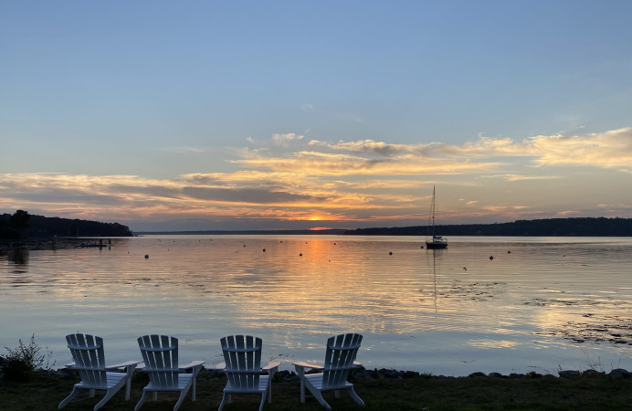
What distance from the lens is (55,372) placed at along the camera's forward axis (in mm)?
12608

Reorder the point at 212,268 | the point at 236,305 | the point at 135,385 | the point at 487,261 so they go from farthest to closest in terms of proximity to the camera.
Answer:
the point at 487,261 → the point at 212,268 → the point at 236,305 → the point at 135,385

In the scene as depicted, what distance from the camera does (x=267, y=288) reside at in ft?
124

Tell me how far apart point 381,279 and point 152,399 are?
123 ft

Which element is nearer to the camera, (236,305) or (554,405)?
(554,405)

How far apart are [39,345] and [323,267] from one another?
48.3 meters

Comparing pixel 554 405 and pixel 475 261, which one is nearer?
pixel 554 405

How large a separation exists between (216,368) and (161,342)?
3.55ft

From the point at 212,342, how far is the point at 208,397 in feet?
28.5

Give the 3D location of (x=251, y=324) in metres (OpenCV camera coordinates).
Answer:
(-2.62, 4.86, 21.79)

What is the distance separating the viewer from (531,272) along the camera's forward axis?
2066 inches

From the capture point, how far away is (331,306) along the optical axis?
28055 millimetres

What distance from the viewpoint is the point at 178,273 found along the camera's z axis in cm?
5192

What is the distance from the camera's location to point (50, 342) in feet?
60.1

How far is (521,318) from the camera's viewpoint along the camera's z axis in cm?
2360

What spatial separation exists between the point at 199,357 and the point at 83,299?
1767 centimetres

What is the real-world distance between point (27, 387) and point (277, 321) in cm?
1283

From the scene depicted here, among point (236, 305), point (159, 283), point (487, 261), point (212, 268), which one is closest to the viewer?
point (236, 305)

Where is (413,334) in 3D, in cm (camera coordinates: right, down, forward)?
(361, 480, 1975)

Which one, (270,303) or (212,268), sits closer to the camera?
(270,303)

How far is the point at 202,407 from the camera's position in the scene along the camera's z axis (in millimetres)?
9079

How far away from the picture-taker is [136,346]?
17611mm

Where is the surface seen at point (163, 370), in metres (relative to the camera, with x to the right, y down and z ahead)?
(-2.51, 2.73, 8.85)
